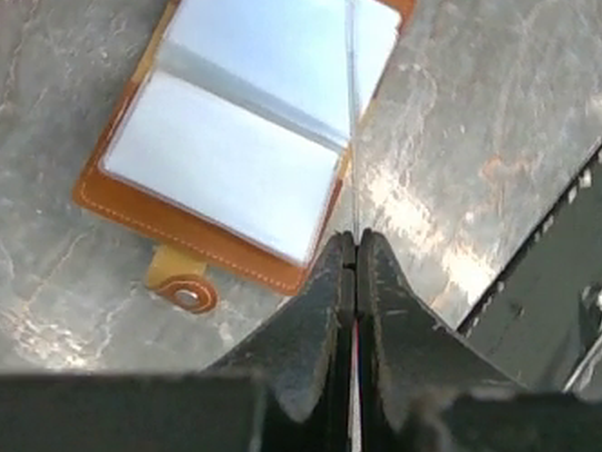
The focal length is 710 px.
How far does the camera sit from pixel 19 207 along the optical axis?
30.9 centimetres

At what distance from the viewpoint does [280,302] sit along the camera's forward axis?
0.333m

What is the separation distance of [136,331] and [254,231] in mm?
73

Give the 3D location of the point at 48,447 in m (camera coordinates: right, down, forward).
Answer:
(-0.011, 0.010, 0.034)

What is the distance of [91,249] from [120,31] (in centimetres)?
9.6

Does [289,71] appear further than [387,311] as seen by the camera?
Yes

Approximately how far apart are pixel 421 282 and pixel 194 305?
11.3 cm

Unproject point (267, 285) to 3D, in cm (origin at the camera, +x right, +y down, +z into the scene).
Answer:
(-1.4, 2.5, 30.7)

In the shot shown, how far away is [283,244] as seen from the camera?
0.973 feet

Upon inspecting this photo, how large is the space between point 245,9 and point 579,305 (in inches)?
8.84

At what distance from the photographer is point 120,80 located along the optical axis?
0.315 m

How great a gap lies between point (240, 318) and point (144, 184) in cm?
8.2

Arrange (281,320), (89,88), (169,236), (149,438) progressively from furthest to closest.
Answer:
(89,88)
(169,236)
(281,320)
(149,438)

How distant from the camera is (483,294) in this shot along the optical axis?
1.166 feet

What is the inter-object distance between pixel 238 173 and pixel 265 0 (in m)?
0.082

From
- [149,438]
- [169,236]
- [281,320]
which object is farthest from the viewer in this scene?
[169,236]

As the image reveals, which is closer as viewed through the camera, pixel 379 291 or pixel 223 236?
pixel 379 291

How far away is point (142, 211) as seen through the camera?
28.9 cm

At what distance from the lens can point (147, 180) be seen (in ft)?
0.924

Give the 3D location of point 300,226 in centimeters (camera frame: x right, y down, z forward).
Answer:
(0.0, 0.0, 30.2)

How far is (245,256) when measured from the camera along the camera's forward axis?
11.85 inches

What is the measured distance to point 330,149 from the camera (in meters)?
0.326

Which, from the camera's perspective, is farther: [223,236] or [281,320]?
[223,236]
